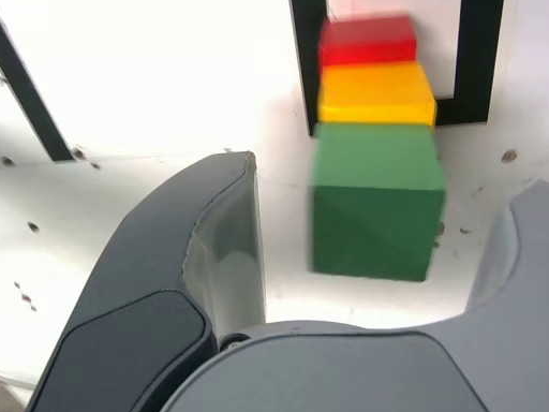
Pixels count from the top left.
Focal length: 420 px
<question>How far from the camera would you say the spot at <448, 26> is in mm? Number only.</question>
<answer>204</answer>
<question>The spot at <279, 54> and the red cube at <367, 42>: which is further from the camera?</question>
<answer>spot at <279, 54></answer>
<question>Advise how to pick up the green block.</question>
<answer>Grip it gently by opposite sides</answer>
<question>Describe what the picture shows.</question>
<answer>A grey gripper with open jaws is over a scuffed white surface with black markings, with green, yellow and red blocks lined up in front of it.</answer>
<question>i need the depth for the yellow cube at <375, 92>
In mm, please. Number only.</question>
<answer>159</answer>
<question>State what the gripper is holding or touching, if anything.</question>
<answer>Nothing that can be seen</answer>
